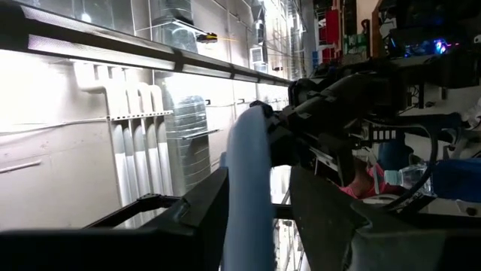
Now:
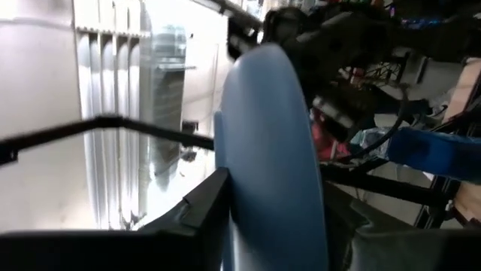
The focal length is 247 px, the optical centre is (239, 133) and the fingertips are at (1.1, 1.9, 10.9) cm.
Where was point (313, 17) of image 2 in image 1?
[324, 82]
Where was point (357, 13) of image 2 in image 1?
[361, 74]
